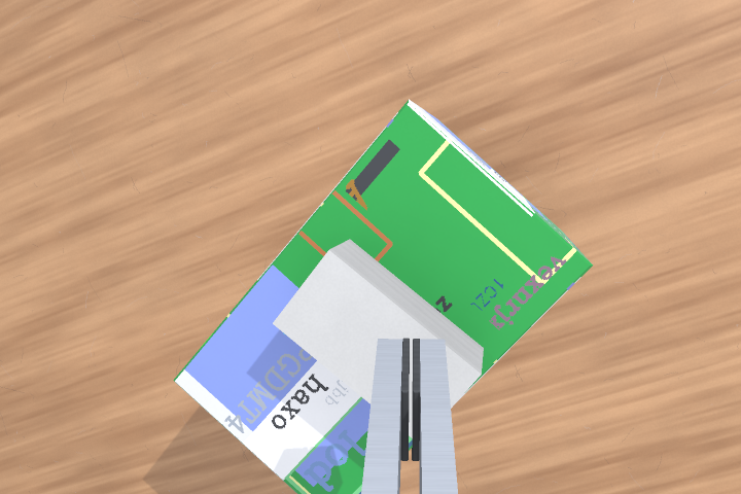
Aligning the claw with the box at (x=424, y=245) in the end effector's frame takes 0.4 cm right and 0.9 cm up.
Along where the gripper points, the separation between its tips and the block at (x=366, y=313) is 3.0 cm.
Distance from the claw tips to the spot at pixel (x=30, y=286) is estimated at 26.9 cm.
To bring the fingertips to the spot at pixel (x=265, y=460), the gripper must move 5.2 cm left, 6.8 cm down and 4.2 cm forward.
Horizontally, the block at (x=366, y=313) is offset from the gripper to the left.
